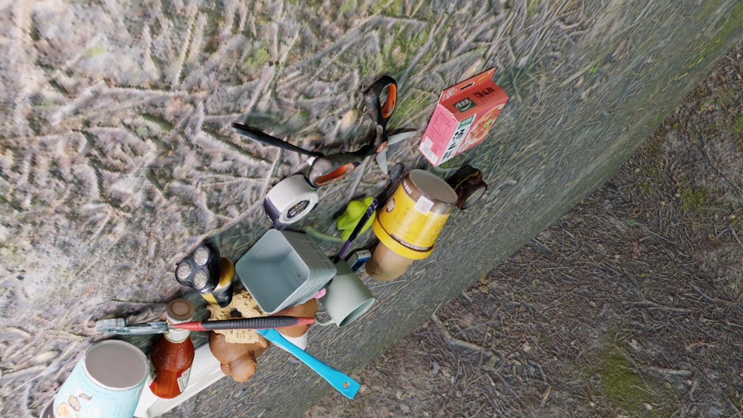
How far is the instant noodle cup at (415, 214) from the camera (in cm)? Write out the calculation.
Edge pixels: (434, 173), (394, 252)
Real size across the view: about 14.8 cm
Size in pixels = sqrt((434 - 394)^2 + (252 - 173)^2) = 89 px
Focal length: about 530 px
Depth = focal length * real size / size in pixels = 530 * 14.8 / 89 = 88.1 cm
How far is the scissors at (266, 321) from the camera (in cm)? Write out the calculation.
Edge pixels: (201, 294), (324, 294)
Real size across the view: about 19.6 cm
Size in pixels = 324 - 201 = 123 px
Depth = focal length * real size / size in pixels = 530 * 19.6 / 123 = 84.5 cm
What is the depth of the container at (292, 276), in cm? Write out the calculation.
Edge pixels: (251, 296), (316, 242)
Real size across the view: about 12.0 cm
Size in pixels = sqrt((316 - 251)^2 + (296 - 242)^2) = 85 px
Depth = focal length * real size / size in pixels = 530 * 12.0 / 85 = 74.8 cm
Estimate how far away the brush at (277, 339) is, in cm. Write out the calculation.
Edge pixels: (209, 342), (360, 386)
Real size across the view: about 23.1 cm
Size in pixels = sqrt((360 - 209)^2 + (386 - 342)^2) = 157 px
Depth = focal length * real size / size in pixels = 530 * 23.1 / 157 = 78.0 cm
